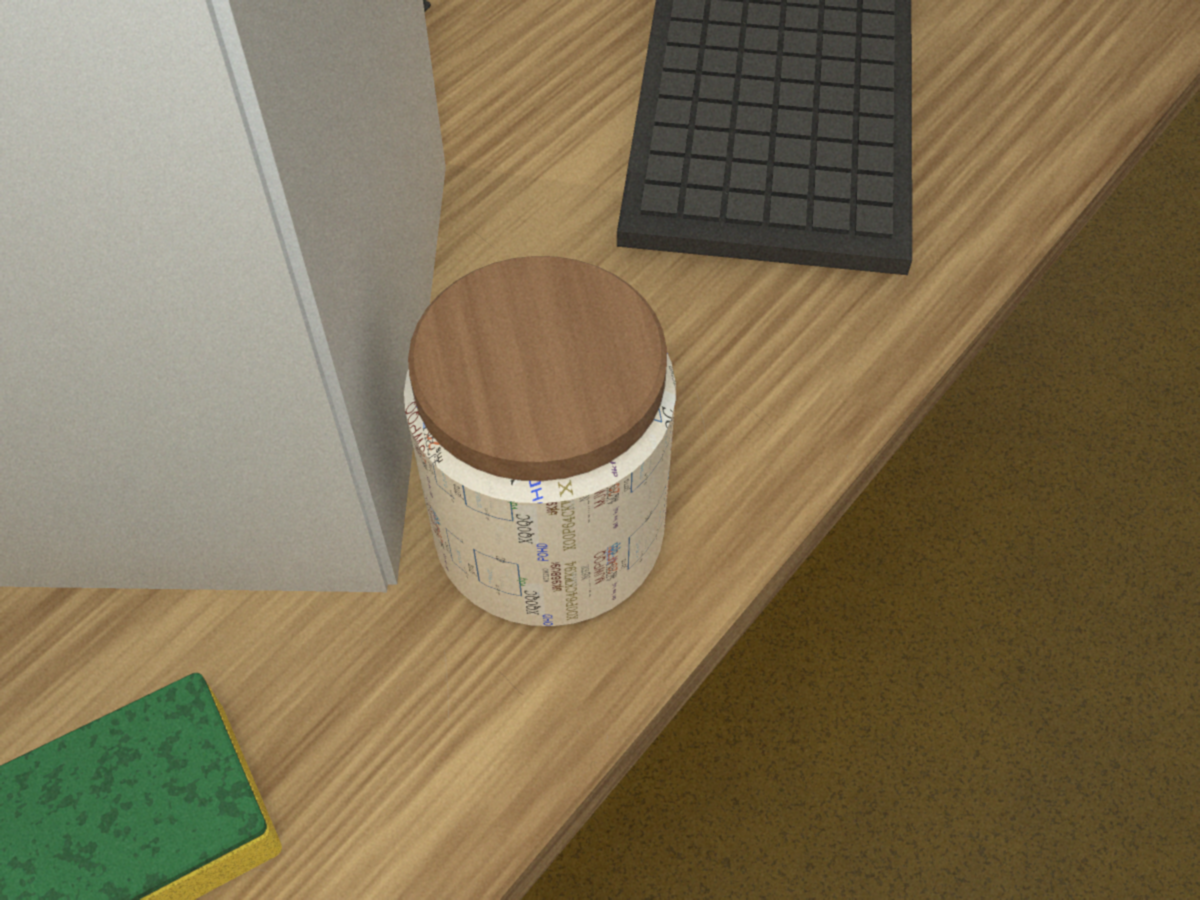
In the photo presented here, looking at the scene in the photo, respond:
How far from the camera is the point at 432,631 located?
47.1cm

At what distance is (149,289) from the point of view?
335mm

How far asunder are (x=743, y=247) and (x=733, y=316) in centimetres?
3.3

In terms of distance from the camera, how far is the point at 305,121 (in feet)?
1.08

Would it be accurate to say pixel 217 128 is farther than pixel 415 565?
No

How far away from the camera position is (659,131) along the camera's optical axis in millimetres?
592

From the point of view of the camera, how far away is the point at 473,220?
1.918ft

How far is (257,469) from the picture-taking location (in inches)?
16.09

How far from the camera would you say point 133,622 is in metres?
0.47

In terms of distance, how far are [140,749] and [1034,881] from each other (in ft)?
2.72

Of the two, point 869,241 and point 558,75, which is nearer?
point 869,241

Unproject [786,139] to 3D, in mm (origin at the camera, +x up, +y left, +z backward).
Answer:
(144, -86, -589)

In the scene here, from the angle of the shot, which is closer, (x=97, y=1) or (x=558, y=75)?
(x=97, y=1)

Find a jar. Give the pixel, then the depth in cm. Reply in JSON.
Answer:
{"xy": [542, 436], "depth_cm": 38.2}

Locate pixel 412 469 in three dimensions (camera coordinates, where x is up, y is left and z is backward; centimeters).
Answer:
(-0.8, 7.5, -51.0)

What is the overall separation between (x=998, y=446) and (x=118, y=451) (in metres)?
1.02

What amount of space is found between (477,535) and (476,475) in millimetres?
33

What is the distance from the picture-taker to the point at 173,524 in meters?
0.44
